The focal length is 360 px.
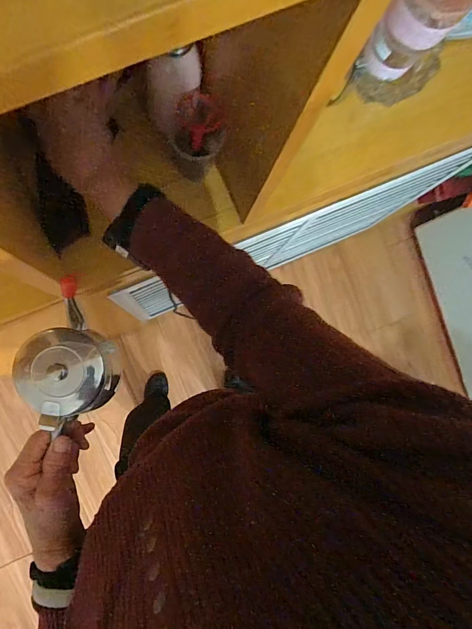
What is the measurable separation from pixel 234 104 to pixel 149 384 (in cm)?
104.4

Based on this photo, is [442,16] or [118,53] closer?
[118,53]

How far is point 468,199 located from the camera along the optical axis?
1.268 metres

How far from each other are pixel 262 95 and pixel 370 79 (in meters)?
0.176

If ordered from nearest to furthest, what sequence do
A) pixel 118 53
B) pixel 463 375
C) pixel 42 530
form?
1. pixel 118 53
2. pixel 42 530
3. pixel 463 375

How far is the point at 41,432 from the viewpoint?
0.336 m

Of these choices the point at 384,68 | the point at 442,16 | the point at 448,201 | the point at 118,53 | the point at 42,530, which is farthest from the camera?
the point at 448,201

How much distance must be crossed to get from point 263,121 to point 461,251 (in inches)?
45.38

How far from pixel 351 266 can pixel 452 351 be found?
56.2 cm

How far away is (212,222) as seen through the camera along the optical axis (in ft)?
1.775

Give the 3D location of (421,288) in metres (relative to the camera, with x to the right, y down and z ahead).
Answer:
(0.759, -0.085, 1.610)

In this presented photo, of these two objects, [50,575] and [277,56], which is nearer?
[50,575]

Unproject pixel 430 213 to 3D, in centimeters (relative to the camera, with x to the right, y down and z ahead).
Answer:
(69.3, -34.3, 144.6)

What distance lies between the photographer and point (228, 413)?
0.339m

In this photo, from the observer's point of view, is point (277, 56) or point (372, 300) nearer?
point (277, 56)

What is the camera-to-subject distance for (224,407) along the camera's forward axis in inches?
13.53

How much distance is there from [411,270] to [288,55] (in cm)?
136.8

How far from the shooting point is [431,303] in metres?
1.582

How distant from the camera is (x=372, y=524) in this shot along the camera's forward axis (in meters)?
0.221

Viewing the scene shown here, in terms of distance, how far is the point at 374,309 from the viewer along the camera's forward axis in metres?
1.612

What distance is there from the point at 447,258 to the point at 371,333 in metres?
0.393

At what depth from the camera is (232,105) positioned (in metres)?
0.472

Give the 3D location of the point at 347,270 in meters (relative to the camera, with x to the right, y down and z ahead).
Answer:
(0.434, -0.155, 1.526)
